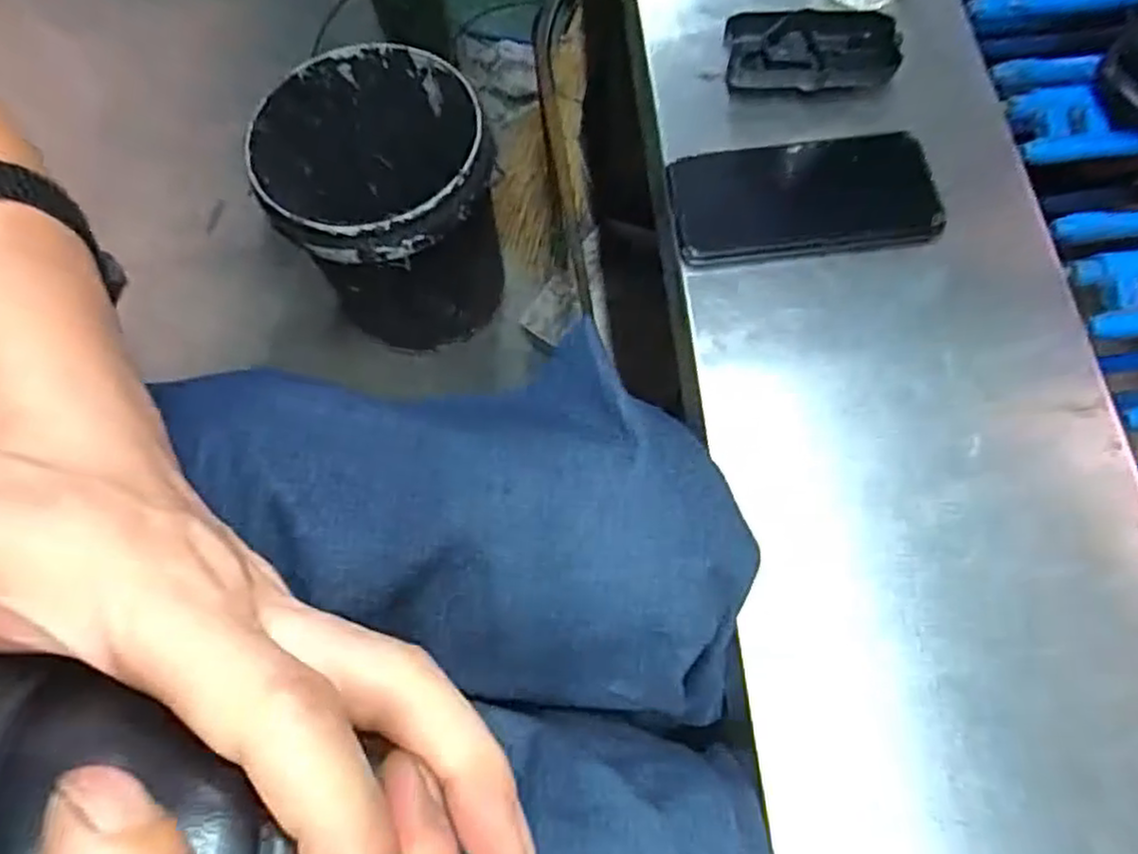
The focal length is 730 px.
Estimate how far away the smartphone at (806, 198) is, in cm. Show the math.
Edges: (673, 216), (935, 186)
Real size parallel to the image plane: about 16.5 cm
Apparent size = sqrt((935 - 673)^2 + (216 - 186)^2) = 264 px
Distance = focal length * real size / apparent size = 730 * 16.5 / 264 = 45.6 cm
